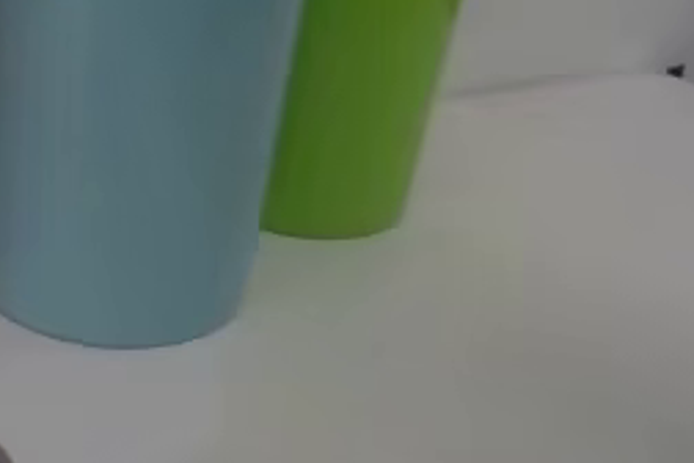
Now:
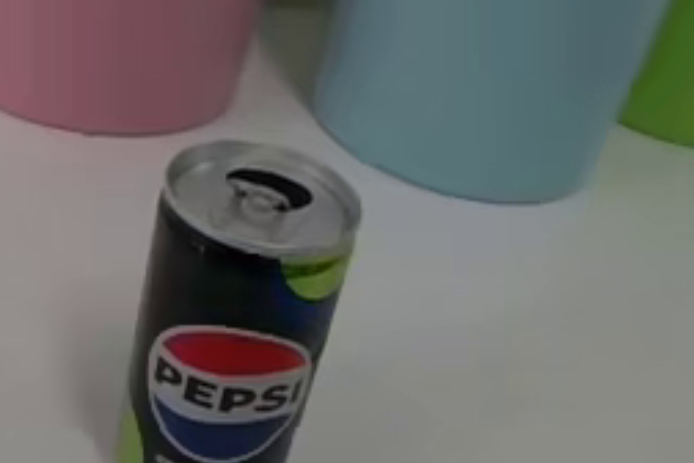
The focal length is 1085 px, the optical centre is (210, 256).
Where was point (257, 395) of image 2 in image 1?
out of view
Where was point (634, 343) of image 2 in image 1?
[308, 461]
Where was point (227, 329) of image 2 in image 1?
out of view
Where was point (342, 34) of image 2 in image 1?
out of view
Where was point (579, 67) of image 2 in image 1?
[210, 212]
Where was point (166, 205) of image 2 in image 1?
out of view
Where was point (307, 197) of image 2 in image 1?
out of view
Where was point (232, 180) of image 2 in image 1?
out of view
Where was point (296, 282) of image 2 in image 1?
out of view
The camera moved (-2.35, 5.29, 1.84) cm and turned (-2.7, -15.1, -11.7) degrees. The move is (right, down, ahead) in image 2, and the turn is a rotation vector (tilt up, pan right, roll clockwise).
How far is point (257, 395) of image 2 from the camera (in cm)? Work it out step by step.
Same point in image 1: out of view, so can't triangulate
Depth by eye: about 28.7 cm
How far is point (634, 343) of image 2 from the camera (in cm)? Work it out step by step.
Same point in image 1: (308, 461)
Lens distortion: small
Without the rotation = (308, 461) rotated by (2.7, 15.1, 11.7) degrees = (564, 465)
Shift in y = 465 - 343 = 122 px
Pixels from centre = 465 - 256 = 209 px
Depth = (focal length * move down - pixels from centre * move ahead) / shift = (1085 * 5.29 - 209 * 1.84) / 122 = (5739.65 - 384.56) / 122 = 5355.09 / 122 = 43.9 cm
